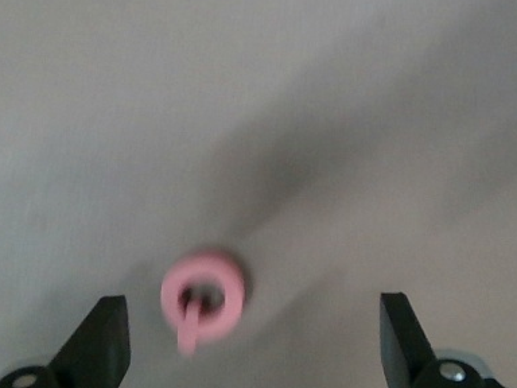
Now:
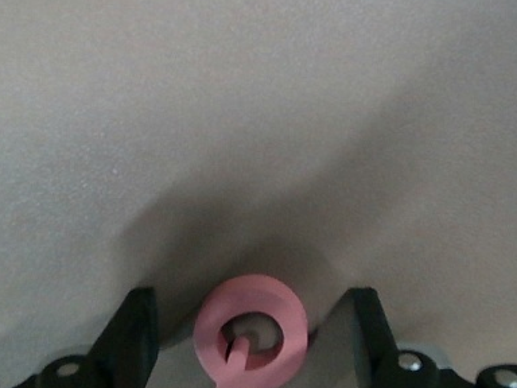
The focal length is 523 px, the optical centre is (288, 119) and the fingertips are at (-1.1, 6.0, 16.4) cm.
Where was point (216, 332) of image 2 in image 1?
[177, 294]
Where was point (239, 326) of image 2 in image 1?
[195, 292]
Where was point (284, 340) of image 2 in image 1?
[226, 300]
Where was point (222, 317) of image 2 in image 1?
[182, 283]
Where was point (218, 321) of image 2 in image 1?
[179, 286]
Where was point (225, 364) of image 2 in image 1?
[183, 321]
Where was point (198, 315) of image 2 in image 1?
[164, 283]
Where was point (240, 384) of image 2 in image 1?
[194, 336]
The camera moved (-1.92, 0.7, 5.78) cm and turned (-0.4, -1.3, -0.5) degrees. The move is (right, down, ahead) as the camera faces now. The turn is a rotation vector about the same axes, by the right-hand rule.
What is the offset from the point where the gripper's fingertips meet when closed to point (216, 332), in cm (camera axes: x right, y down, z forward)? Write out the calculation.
In image 1: (177, 294)
Lens distortion: small
With the camera's turn undone = (177, 294) rotated by (0.4, 1.3, 0.5) degrees = (188, 288)
Disparity in y = 288 - 332 = -44 px
Pixels from centre = 288 - 119 = 169 px
Depth = (focal length × move down - pixels from centre × move ahead) / disparity = (523 × 0.7 - 169 × 5.78) / (-44) = (366.1 - 976.82) / (-44) = -610.72 / (-44) = 13.9 cm
Right of the camera = (x - centre x) × depth / focal length = (216 - 288) × 13.9 / 523 = -1.9 cm
Down from the camera = (y - centre y) × depth / focal length = (332 - 119) × 13.9 / 523 = 5.7 cm
From the fingertips = (right, down, depth) - fingertips = (-1.9, 5.7, 13.9) - (-1.1, 6.0, 16.4) = (-0.8, -0.3, -2.5) cm
Would closing now pinch that exact spot? yes
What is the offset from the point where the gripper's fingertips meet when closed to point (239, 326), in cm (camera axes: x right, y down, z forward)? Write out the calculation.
In image 1: (195, 292)
Lens distortion: small
With the camera's turn undone = (195, 292) rotated by (0.4, 1.3, 0.5) degrees = (206, 287)
Disparity in y = 287 - 326 = -39 px
Pixels from centre = 287 - 119 = 168 px
Depth = (focal length × move down - pixels from centre × move ahead) / disparity = (523 × 0.7 - 168 × 5.78) / (-39) = (366.1 - 971.04) / (-39) = -604.94 / (-39) = 15.5 cm
Right of the camera = (x - centre x) × depth / focal length = (239 - 288) × 15.5 / 523 = -1.5 cm
Down from the camera = (y - centre y) × depth / focal length = (326 - 119) × 15.5 / 523 = 6.1 cm
From the fingertips = (right, down, depth) - fingertips = (-1.5, 6.1, 15.5) - (-1.1, 6.0, 16.4) = (-0.4, 0.1, -0.9) cm
Would closing now pinch that exact spot? yes
